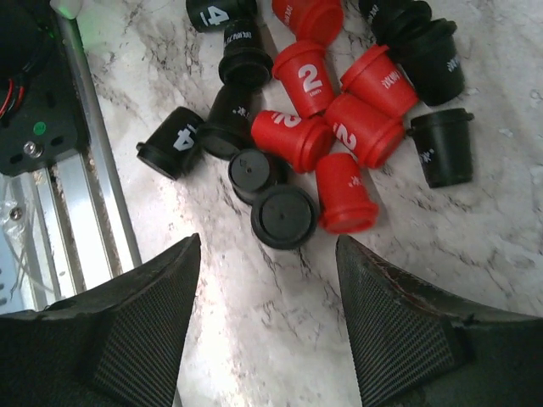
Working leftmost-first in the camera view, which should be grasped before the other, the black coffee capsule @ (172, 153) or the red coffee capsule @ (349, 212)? the black coffee capsule
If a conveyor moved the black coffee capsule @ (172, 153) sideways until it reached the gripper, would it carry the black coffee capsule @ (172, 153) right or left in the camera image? right
